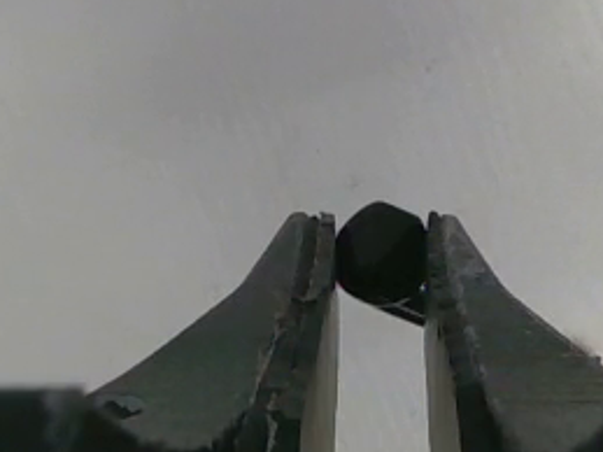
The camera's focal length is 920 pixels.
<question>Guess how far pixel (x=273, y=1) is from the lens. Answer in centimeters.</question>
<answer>26.5</answer>
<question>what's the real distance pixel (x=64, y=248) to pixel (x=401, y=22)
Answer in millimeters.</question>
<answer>131</answer>
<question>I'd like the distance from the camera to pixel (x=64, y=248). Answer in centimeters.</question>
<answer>30.3</answer>
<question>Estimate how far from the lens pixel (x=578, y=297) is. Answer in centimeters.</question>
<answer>26.8</answer>
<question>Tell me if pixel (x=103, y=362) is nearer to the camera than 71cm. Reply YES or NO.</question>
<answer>YES</answer>
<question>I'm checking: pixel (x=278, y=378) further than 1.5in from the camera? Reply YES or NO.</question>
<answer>YES</answer>
